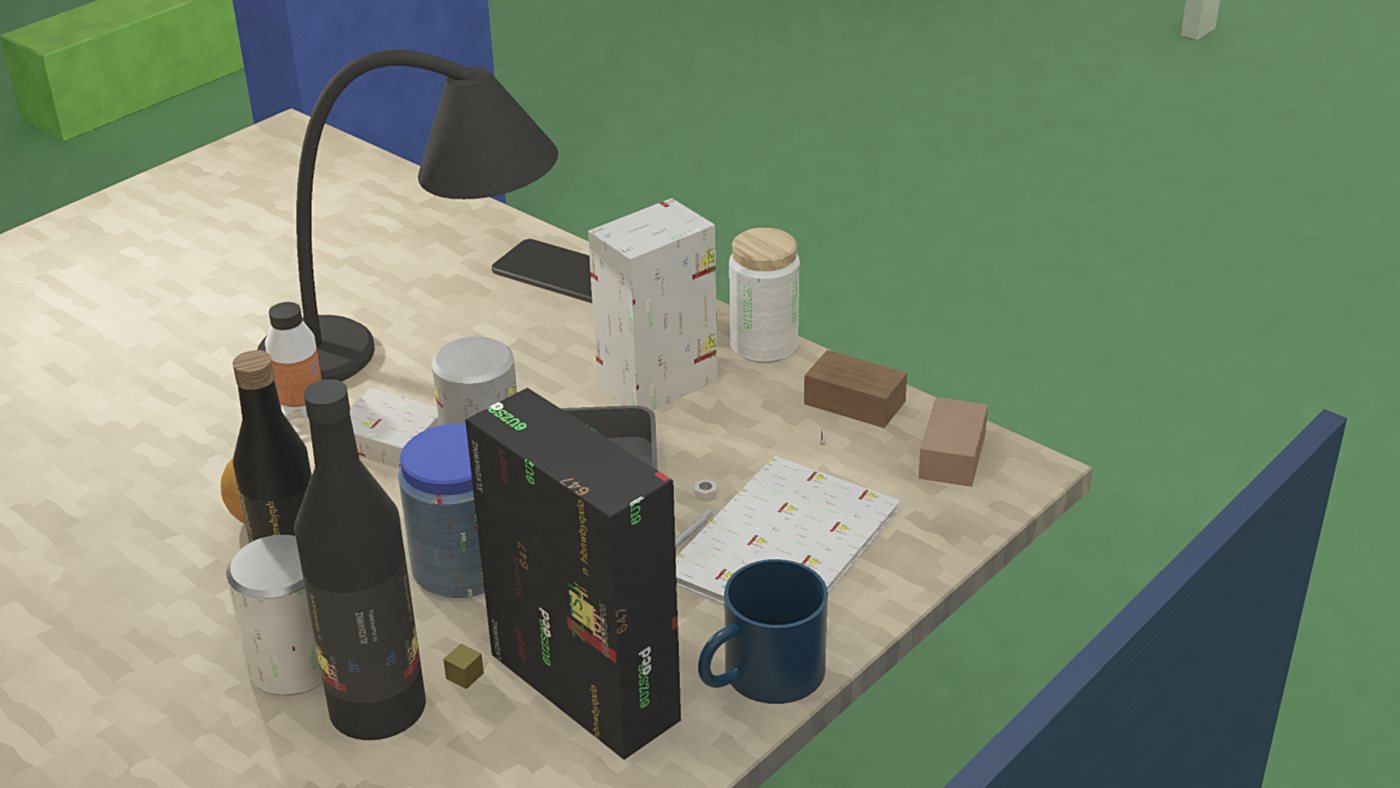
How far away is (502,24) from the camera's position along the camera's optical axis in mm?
4480

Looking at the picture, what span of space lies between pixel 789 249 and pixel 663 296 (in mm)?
147

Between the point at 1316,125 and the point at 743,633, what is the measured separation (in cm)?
299.2

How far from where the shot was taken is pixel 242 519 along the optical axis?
5.178 ft

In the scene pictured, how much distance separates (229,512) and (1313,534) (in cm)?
93.1

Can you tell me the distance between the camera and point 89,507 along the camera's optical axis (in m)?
1.633

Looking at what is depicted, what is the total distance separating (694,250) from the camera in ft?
5.502

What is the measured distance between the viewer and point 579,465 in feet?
4.202

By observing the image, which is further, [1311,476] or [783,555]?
[783,555]

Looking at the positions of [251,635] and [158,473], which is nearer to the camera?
[251,635]

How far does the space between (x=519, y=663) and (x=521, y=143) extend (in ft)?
1.603

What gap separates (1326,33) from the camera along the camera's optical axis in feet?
14.282

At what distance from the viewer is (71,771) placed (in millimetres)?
1369

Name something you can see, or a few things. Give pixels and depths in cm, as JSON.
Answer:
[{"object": "nut", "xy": [705, 490], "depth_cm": 162.2}, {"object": "bottle", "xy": [291, 355], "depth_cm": 169.7}]

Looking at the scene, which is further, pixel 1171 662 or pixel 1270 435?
pixel 1270 435

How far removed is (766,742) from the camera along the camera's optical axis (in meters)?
1.382

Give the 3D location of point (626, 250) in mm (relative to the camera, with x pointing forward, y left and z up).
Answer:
(1642, 67, 130)

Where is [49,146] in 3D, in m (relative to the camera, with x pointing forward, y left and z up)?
(3.979, 1.432, 0.545)
